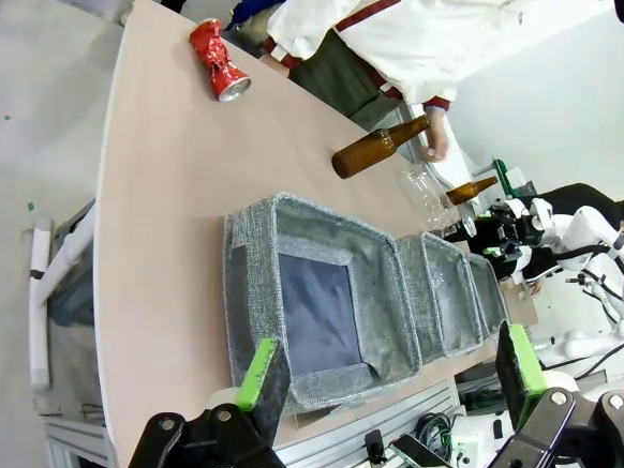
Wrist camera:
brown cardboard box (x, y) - can't see any brown cardboard box
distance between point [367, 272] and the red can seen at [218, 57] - 15.5 inches
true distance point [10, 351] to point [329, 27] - 46.7 inches
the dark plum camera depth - not in view
